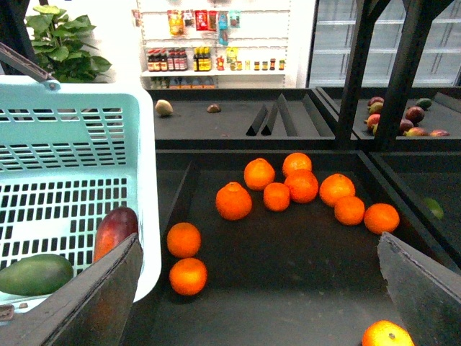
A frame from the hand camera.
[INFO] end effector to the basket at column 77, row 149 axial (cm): 33
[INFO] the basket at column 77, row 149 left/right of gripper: left
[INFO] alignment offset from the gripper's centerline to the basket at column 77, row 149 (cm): left by 25, then down by 12
